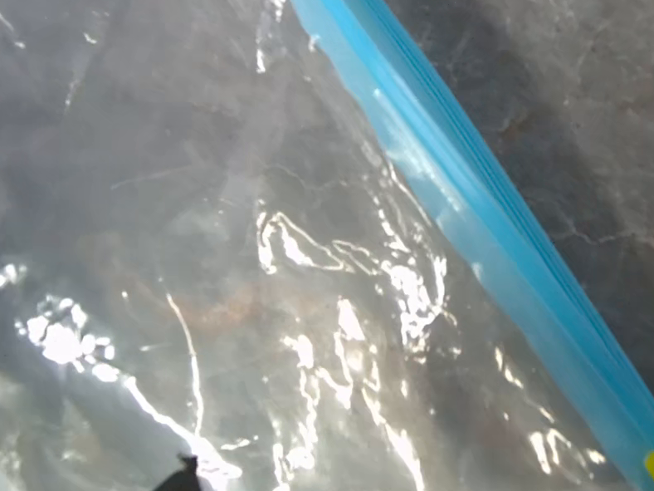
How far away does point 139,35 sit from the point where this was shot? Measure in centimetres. approximately 17.2 cm
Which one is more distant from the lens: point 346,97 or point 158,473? point 158,473
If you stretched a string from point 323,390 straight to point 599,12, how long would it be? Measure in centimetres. approximately 10.3 cm
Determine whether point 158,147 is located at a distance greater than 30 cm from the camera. no
